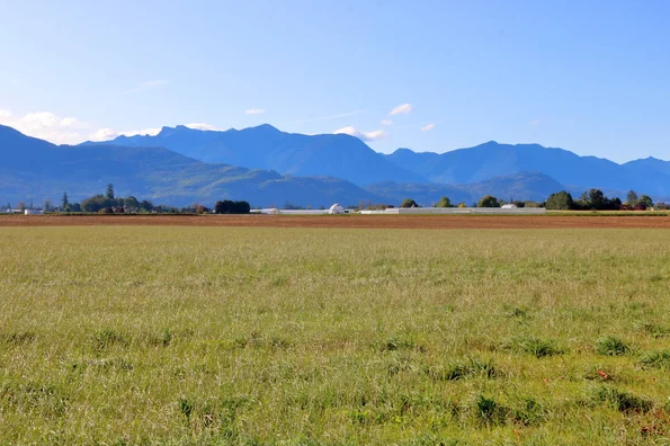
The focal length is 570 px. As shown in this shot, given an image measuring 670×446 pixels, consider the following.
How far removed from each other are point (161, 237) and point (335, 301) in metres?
46.9

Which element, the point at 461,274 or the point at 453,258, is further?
the point at 453,258

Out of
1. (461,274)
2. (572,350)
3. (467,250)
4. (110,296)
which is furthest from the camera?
(467,250)

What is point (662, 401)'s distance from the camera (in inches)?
321

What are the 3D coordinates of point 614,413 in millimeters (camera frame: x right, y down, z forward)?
(3770, 2578, 7758)

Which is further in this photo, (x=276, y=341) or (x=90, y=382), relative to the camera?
(x=276, y=341)

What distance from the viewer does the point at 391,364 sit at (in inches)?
393

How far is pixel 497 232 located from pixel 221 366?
66561 mm

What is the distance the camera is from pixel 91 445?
6.70 m

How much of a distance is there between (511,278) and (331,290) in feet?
25.7

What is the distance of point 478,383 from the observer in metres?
9.05

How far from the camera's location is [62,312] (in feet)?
48.7

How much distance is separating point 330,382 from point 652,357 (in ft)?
19.7

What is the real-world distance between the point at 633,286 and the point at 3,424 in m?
19.0

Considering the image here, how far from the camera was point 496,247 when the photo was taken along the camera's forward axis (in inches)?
1619

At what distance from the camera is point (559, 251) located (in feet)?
120

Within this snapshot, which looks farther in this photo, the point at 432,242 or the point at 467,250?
the point at 432,242

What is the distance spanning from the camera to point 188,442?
6724 mm

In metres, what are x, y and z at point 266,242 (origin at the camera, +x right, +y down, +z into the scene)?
(-5.90, 1.70, 49.38)

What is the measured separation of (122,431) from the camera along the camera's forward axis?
7100mm

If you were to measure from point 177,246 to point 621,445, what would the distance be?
40.8m

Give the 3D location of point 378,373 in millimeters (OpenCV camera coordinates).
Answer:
(713, 2443, 9335)

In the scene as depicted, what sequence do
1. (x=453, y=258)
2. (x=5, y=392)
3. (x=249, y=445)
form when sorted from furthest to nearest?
(x=453, y=258), (x=5, y=392), (x=249, y=445)
